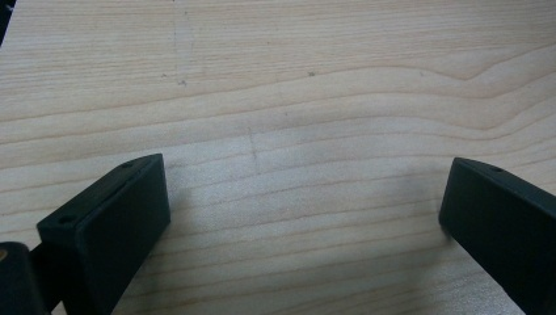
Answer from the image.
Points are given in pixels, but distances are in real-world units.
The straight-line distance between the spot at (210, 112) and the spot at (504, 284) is 10.8 cm.
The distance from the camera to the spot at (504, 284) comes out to 6.9 cm.
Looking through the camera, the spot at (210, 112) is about 11.7 cm away.
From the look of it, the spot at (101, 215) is 5.8 cm from the camera.
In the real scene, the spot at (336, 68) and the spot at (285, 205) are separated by 6.6 cm, point to point.
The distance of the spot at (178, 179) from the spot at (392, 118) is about 8.7 cm.
